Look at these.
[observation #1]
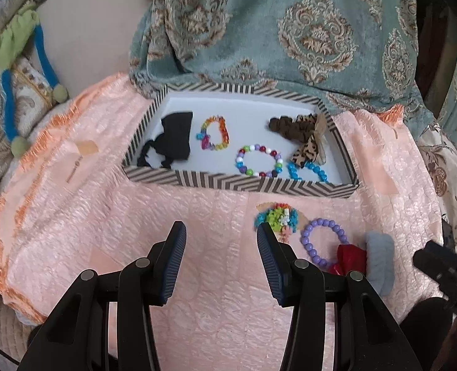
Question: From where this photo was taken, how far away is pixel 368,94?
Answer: Approx. 15.1 inches

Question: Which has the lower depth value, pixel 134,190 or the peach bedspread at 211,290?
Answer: The peach bedspread at 211,290

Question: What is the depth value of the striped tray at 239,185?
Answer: Approx. 9.4 inches

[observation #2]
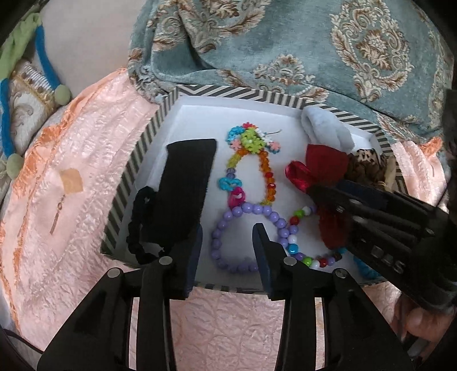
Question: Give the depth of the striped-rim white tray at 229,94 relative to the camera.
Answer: Approx. 8.5 inches

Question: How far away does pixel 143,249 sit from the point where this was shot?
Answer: Approx. 5.2 inches

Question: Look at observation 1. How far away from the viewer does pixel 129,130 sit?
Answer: Approx. 11.4 inches

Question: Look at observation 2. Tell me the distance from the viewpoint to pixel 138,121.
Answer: Approx. 9.1 inches

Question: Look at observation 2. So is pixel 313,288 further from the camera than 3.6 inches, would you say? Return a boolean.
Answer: False

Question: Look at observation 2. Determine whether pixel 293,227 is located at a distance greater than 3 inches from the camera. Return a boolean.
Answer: True

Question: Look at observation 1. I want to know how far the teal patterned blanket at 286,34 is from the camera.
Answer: Approx. 13.1 inches

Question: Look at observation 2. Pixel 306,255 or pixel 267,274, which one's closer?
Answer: Pixel 267,274

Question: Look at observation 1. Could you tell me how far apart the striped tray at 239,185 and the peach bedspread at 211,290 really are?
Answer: Approx. 5.0 inches

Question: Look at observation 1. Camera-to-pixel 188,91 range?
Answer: Approx. 14.1 inches

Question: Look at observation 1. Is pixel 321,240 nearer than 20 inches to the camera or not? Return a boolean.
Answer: True

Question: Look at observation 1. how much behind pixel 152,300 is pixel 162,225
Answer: Approx. 6.0 inches

